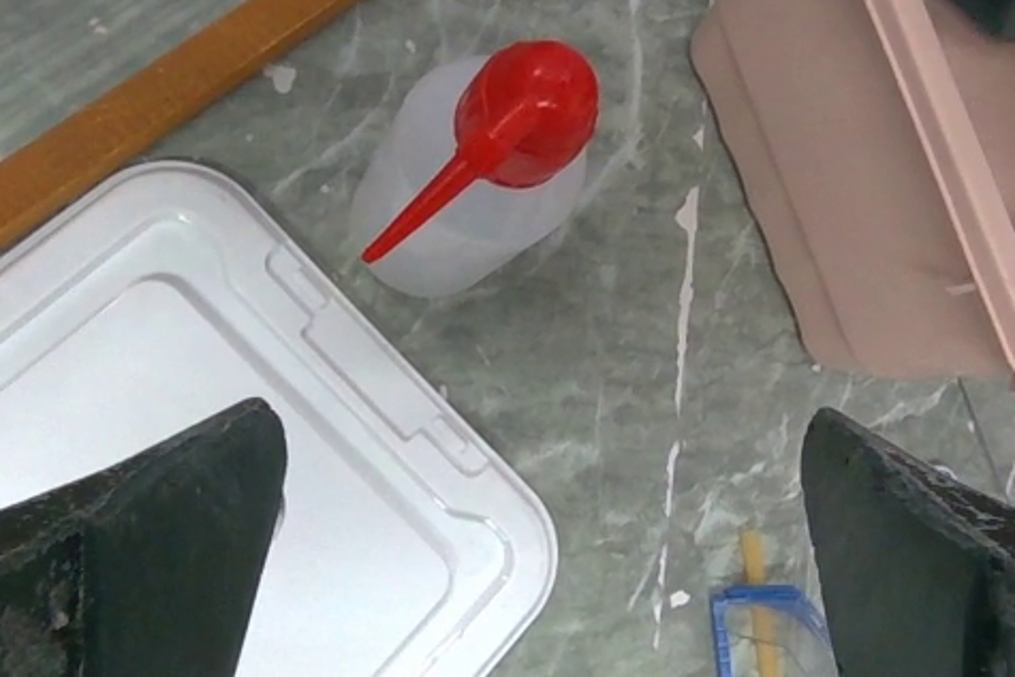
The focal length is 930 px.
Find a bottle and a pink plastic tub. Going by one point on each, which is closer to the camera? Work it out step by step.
Bottle: at (475, 176), depth ≈ 22.8 cm
Pink plastic tub: at (947, 203), depth ≈ 28.4 cm
Compare the depths: 22.8 < 28.4
Closer: bottle
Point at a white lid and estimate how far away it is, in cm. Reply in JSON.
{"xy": [154, 310], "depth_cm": 30.7}
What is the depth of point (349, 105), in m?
0.358
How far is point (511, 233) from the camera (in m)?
0.273
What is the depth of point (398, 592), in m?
0.324
